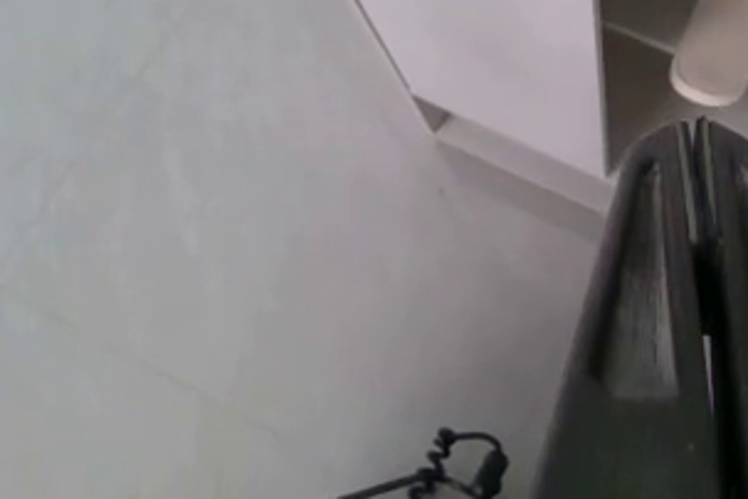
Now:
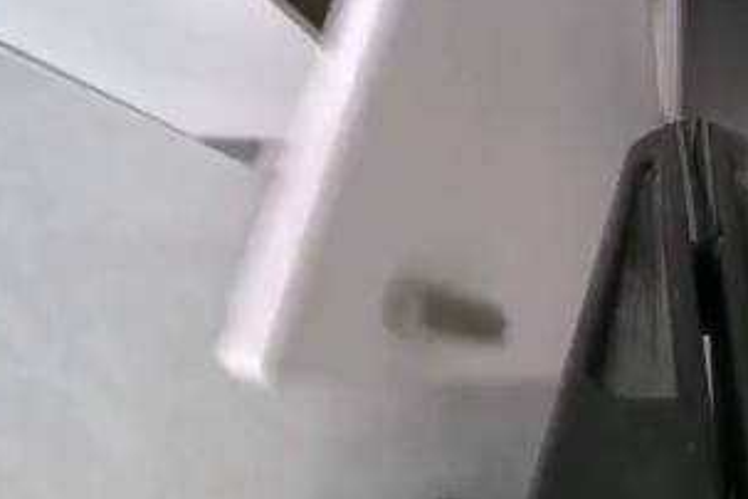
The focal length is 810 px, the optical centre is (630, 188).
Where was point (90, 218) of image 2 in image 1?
[279, 118]
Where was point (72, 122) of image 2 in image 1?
[298, 31]
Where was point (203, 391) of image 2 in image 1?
[313, 307]
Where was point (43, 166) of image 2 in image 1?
[258, 58]
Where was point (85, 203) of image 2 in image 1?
[280, 104]
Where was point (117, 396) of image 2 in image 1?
[238, 280]
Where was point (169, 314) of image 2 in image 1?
[312, 228]
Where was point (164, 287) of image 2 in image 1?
[317, 203]
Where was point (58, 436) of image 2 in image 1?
[174, 292]
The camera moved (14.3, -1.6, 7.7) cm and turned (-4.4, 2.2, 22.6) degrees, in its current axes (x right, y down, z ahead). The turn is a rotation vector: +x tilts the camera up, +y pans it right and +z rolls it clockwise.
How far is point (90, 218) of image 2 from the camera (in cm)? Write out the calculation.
Match in image 1: (279, 118)
Lens distortion: small
Without the rotation = (279, 118) rotated by (4.4, -2.2, -22.6) degrees = (229, 205)
Shift in x = 229 - 90 = 139 px
Pixels from centre = 229 - 630 = -401 px
Depth = (focal length * move right - pixels from centre * move ahead) / shift = (810 * 14.3 - (-401) * 7.7) / 139 = (11583 - (-3087.7)) / 139 = 14670.7 / 139 = 105.5 cm
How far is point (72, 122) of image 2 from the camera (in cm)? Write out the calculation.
Match in image 1: (298, 31)
Lens distortion: small
Without the rotation = (298, 31) rotated by (4.4, -2.2, -22.6) degrees = (209, 115)
Shift in x = 209 - 72 = 137 px
Pixels from centre = 209 - 630 = -421 px
Depth = (focal length * move right - pixels from centre * move ahead) / shift = (810 * 14.3 - (-421) * 7.7) / 137 = (11583 - (-3241.7)) / 137 = 14824.7 / 137 = 108.2 cm
